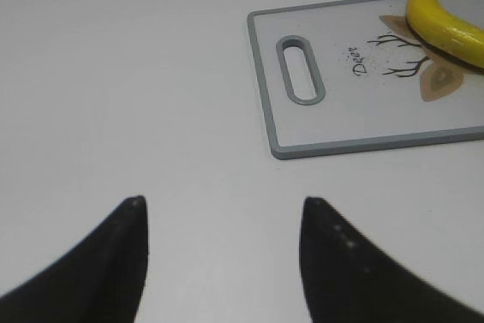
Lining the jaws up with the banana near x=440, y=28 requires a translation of 23.4 centimetres to the right and 0.3 centimetres up.
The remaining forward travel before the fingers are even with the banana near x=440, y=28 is 35.4 centimetres.
